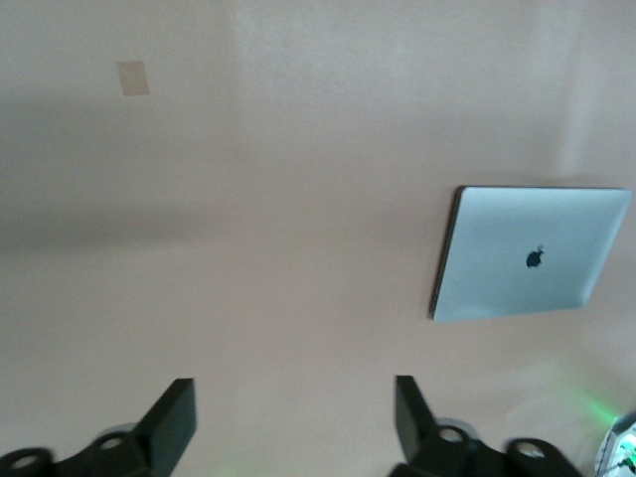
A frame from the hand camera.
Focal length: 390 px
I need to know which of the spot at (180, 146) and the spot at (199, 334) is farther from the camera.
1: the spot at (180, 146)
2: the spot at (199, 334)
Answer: 2
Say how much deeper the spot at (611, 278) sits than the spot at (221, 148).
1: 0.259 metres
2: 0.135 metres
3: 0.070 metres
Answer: 1
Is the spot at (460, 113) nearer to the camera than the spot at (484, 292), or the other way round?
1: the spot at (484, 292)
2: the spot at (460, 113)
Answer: 2
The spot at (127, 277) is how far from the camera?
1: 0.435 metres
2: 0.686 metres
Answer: 1
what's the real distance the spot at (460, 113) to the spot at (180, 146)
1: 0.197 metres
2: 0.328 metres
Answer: 2
